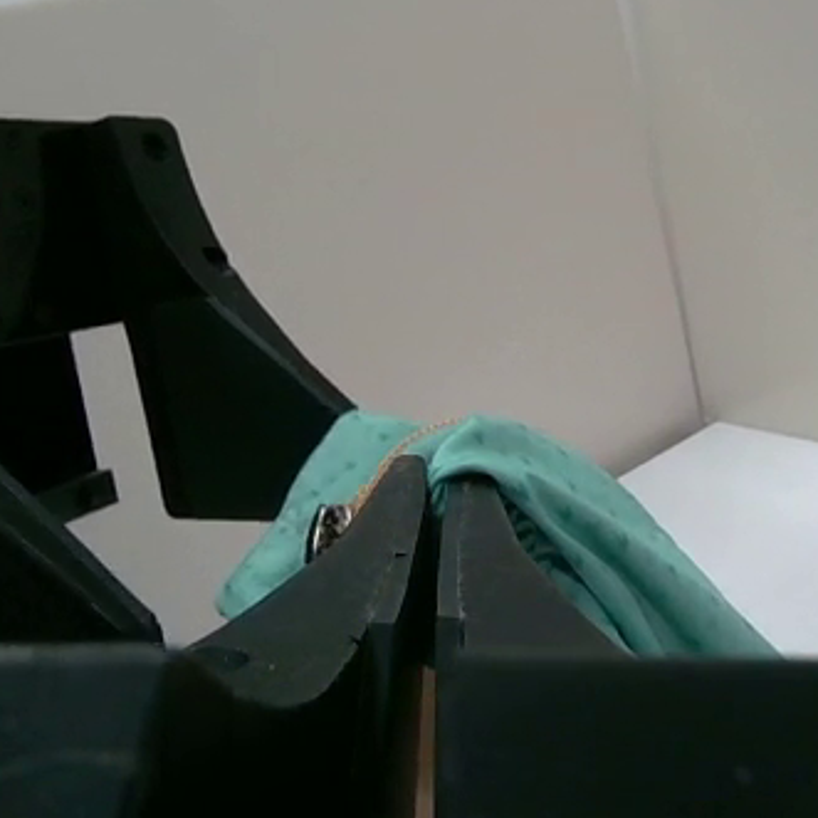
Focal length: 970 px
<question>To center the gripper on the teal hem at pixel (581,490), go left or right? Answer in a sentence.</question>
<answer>The teal hem at pixel (581,490) is positioned to the gripper's right.</answer>
